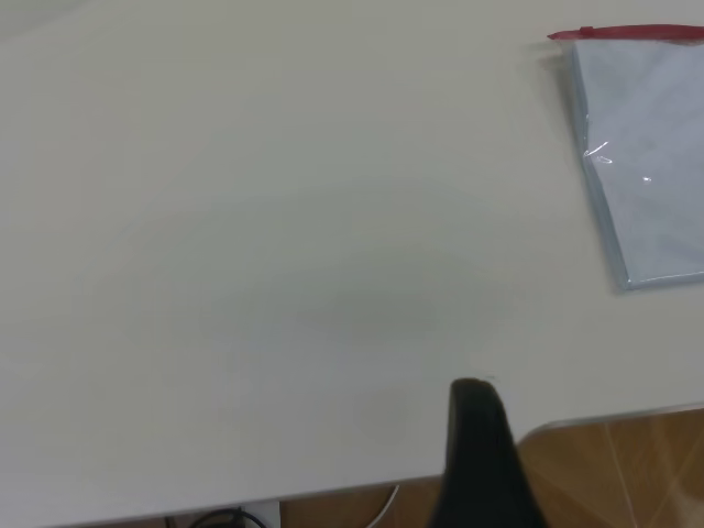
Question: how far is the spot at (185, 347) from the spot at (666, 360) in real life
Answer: The spot at (666, 360) and the spot at (185, 347) are 13.4in apart.

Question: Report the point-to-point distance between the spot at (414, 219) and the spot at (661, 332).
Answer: A string stretched from the spot at (414, 219) to the spot at (661, 332) would measure 7.8in.

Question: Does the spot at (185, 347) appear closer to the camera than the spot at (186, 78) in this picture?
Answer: Yep

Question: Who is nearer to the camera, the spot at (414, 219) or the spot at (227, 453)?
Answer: Of the spot at (414, 219) and the spot at (227, 453), the shallower in depth is the spot at (227, 453).

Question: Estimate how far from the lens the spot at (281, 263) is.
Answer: The spot at (281, 263) has a depth from the camera of 20.3in.

